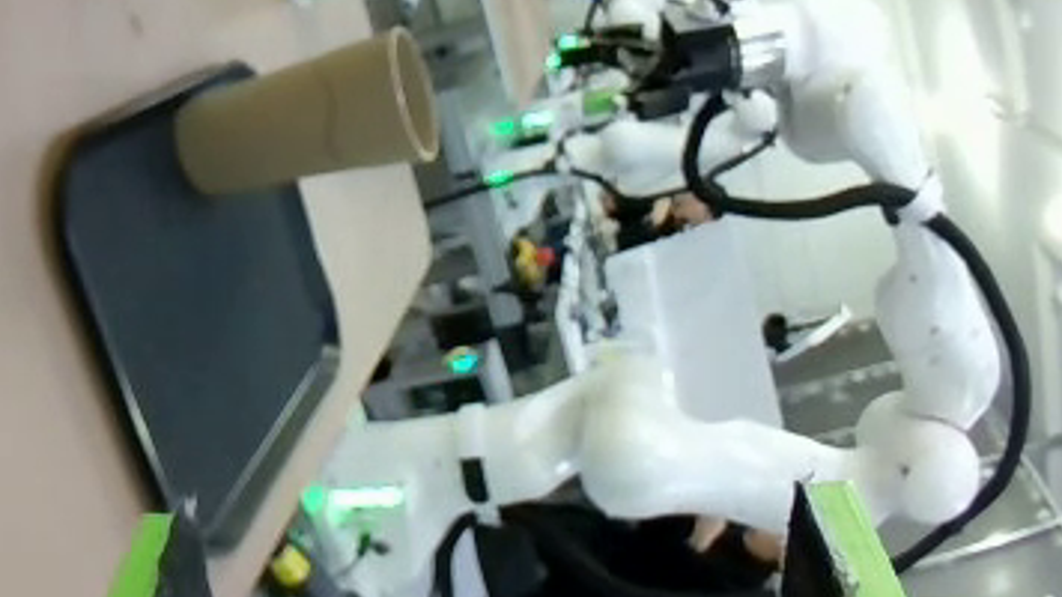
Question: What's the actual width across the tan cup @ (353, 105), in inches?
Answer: 2.6 inches

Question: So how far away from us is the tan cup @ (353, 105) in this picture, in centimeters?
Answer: 66.2 centimeters

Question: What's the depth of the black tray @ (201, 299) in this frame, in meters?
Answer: 0.687 meters

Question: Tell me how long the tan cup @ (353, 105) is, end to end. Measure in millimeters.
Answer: 172 millimeters

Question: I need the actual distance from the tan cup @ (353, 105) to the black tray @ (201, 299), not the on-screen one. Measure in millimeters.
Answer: 161 millimeters

